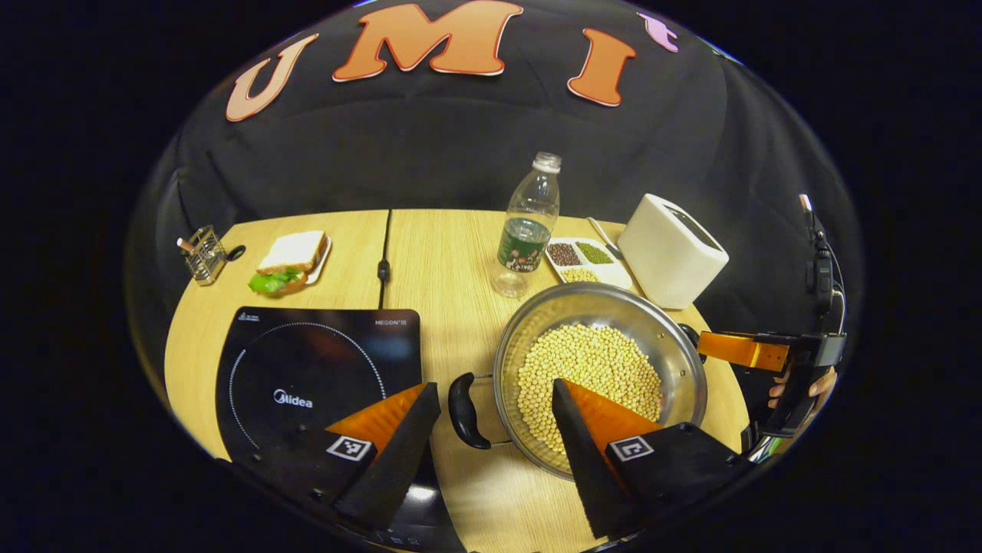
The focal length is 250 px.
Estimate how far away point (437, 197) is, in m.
0.541
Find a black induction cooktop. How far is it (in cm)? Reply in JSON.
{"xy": [315, 362], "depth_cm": 18.2}
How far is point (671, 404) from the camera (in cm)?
20.2
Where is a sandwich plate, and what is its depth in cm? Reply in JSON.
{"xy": [315, 273], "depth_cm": 31.6}
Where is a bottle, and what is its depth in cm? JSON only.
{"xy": [533, 206], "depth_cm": 25.5}
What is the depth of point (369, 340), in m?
0.216
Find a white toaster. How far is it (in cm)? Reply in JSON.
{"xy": [677, 258], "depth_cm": 30.5}
